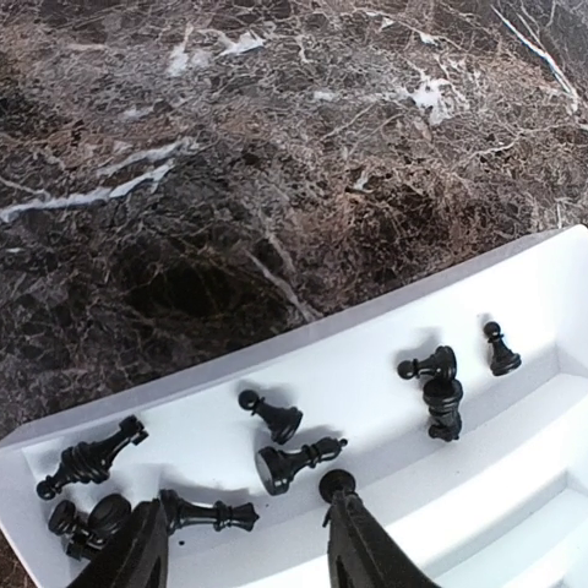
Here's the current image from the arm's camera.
In image space, the end effector points at the white tray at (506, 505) after moving down.
The gap from the gripper tips to the small black pawn at (282, 422) is around 6.0 centimetres.
The white tray is positioned to the gripper's right.
The distance between the lens and the white tray is 17.6 centimetres.
